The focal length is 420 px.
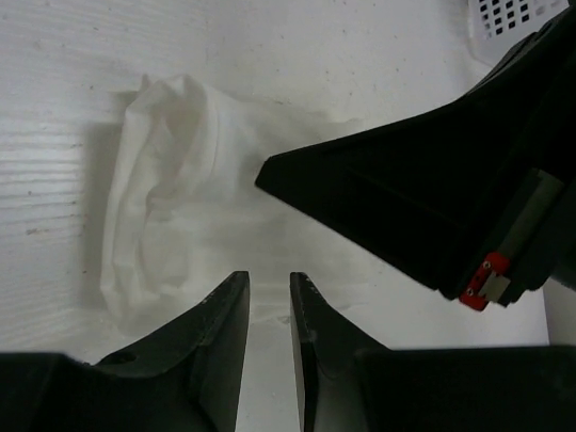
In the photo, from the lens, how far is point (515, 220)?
13.1cm

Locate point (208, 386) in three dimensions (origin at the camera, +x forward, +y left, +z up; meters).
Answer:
(0.086, 0.017, -0.036)

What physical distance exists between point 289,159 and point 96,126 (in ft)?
0.276

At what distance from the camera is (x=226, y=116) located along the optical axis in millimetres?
222

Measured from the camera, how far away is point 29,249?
0.153 m

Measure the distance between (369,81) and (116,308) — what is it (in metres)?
0.252

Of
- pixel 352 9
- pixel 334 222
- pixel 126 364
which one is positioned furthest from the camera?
pixel 352 9

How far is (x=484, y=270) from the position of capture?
134 millimetres

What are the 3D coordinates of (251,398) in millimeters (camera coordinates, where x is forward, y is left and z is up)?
(217, 20, -98)

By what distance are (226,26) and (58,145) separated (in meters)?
0.118

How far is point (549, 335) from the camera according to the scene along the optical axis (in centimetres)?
64.3

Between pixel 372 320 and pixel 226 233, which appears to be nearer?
pixel 226 233

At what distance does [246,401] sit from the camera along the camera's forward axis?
0.215 metres

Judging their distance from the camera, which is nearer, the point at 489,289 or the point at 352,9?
the point at 489,289

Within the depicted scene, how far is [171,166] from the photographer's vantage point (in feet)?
0.630

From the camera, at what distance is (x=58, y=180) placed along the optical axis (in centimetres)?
16.3

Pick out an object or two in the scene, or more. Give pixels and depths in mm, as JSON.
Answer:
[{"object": "clothes", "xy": [176, 187], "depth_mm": 191}]

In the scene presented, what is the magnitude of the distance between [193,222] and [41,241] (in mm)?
67
